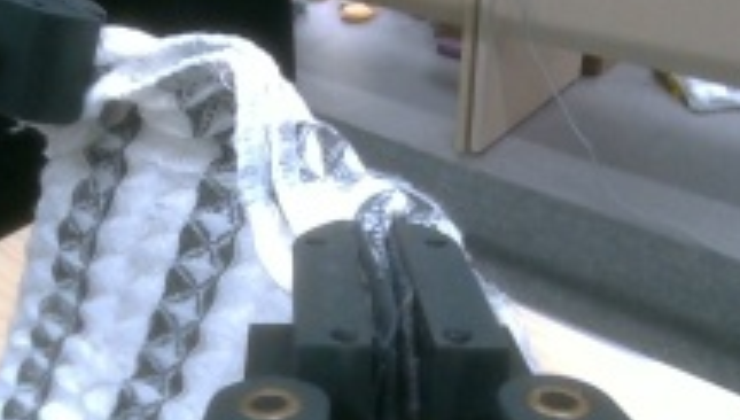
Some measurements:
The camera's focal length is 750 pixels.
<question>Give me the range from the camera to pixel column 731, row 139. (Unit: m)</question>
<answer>1.97 m</answer>
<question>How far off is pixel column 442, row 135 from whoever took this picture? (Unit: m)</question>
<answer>2.01 m</answer>
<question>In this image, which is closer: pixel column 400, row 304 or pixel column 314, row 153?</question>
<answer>pixel column 400, row 304</answer>
